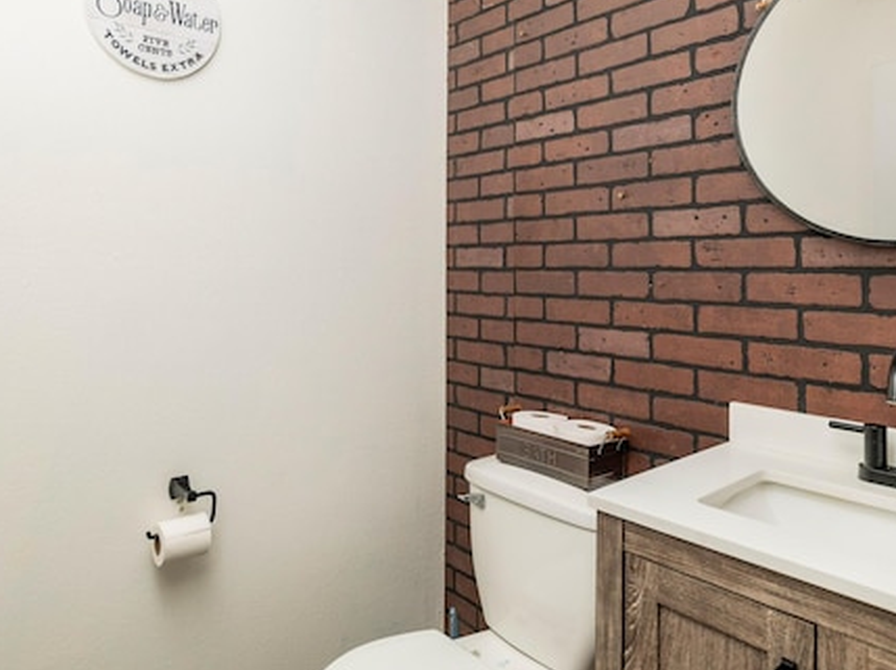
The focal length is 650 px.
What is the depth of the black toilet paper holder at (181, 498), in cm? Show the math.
Endpoints: (183, 474), (154, 540)
Real span ≈ 16.8 cm
Span in the image = √((183 − 154)² + (540 − 474)²) = 72 px
Depth = focal length × real span / span in the image = 650 × 16.8 / 72 = 151.7 cm
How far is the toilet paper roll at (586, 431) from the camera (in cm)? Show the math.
Endpoints: (559, 427), (614, 437)
Real span ≈ 13.5 cm
Span in the image = √((614 − 559)² + (437 − 427)²) = 56 px
Depth = focal length × real span / span in the image = 650 × 13.5 / 56 = 156.7 cm
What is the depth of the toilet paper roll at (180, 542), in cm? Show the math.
Endpoints: (152, 546), (212, 527)
Real span ≈ 14.1 cm
Span in the image = √((212 − 152)² + (546 − 527)²) = 63 px
Depth = focal length × real span / span in the image = 650 × 14.1 / 63 = 145.5 cm
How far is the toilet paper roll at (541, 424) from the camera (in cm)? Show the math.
Endpoints: (511, 417), (562, 426)
Real span ≈ 13.3 cm
Span in the image = √((562 − 511)² + (426 − 417)²) = 52 px
Depth = focal length × real span / span in the image = 650 × 13.3 / 52 = 166.2 cm
